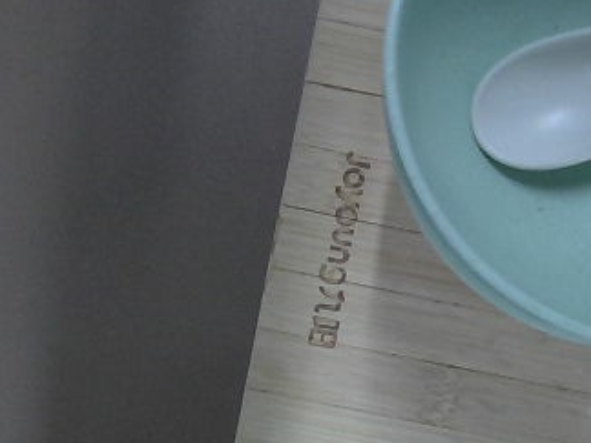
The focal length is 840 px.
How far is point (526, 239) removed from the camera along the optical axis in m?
0.227

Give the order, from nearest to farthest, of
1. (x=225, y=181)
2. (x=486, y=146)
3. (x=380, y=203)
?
(x=486, y=146) < (x=380, y=203) < (x=225, y=181)

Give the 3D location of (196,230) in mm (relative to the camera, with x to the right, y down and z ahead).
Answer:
(-37, 4, 324)

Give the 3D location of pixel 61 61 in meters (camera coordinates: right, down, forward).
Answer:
(-0.086, -0.060, 0.334)

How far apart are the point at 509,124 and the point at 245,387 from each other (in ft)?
0.485

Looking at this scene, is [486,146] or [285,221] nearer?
[486,146]

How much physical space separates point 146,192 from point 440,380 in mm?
130

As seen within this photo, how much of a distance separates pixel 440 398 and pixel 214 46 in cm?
15.4

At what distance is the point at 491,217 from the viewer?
22.7cm

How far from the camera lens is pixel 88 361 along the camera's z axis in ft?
1.082

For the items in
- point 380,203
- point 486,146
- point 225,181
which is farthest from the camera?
point 225,181

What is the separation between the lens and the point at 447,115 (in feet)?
0.745

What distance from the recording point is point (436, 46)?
21.7 centimetres

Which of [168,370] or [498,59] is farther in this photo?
[168,370]

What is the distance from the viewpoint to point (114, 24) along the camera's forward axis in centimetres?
33.1

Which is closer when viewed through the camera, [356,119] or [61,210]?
[356,119]

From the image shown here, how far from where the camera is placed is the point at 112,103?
330 mm

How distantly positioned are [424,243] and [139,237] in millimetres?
108

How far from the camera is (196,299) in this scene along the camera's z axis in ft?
1.061

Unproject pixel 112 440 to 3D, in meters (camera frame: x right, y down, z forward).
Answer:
(-0.069, 0.083, 0.328)

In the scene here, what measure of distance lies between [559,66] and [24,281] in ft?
0.701

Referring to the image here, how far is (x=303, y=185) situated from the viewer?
0.998 feet
